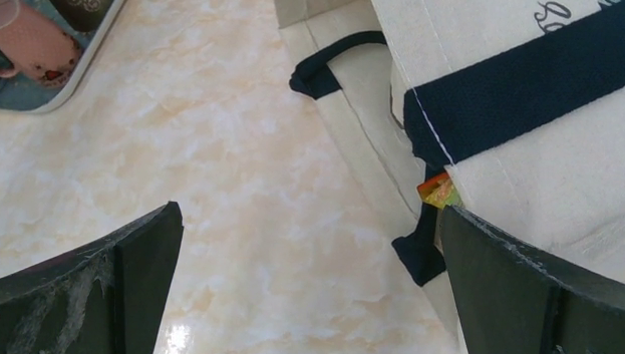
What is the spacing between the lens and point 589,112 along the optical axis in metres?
0.19

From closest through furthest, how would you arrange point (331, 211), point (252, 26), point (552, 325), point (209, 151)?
1. point (552, 325)
2. point (331, 211)
3. point (209, 151)
4. point (252, 26)

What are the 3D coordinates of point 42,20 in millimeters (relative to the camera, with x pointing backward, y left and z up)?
(-467, 294, 171)

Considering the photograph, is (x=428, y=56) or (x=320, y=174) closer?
(x=428, y=56)

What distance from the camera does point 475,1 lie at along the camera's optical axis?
195 millimetres

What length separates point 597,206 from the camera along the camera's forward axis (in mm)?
177

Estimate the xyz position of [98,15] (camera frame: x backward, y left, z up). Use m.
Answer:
(-0.529, 0.264, 0.200)

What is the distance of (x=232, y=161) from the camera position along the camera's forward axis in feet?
1.35

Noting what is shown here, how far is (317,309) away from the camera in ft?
1.10

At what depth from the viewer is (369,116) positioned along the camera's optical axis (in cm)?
38.4

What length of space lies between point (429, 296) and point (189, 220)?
0.22 metres

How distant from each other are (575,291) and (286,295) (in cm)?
28.7

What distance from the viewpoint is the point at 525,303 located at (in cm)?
9.0

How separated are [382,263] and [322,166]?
100 millimetres

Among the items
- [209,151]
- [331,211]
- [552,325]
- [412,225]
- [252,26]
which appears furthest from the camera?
[252,26]

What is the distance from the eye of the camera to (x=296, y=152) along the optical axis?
0.40m

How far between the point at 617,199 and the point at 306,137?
265 mm

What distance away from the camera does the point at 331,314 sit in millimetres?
332

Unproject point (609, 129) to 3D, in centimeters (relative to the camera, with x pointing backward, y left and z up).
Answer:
(-18.5, -13.0, 2.1)

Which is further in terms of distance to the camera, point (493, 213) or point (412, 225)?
point (412, 225)

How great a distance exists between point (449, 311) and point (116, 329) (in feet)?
0.83

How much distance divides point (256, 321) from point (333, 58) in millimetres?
241
